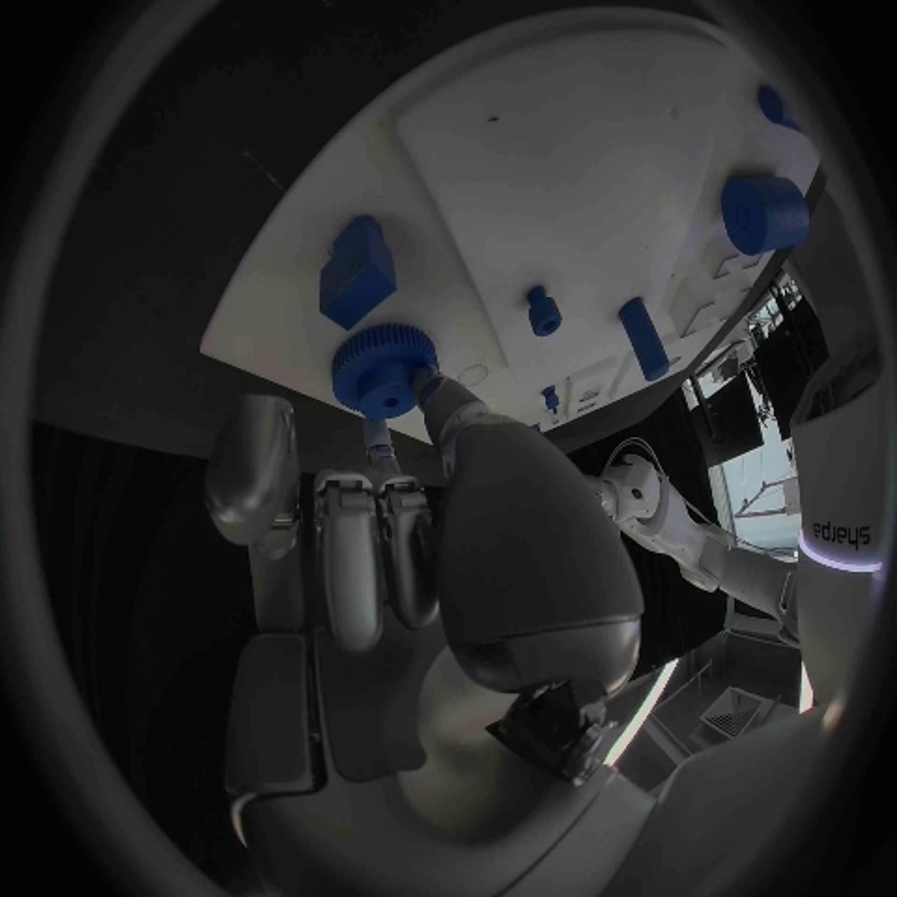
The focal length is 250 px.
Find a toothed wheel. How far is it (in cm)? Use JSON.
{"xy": [374, 369], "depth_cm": 12.2}
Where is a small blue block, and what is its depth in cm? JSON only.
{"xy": [359, 271], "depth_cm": 5.9}
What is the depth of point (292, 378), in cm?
12.5
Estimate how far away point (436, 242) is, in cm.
8.2
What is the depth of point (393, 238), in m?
0.077
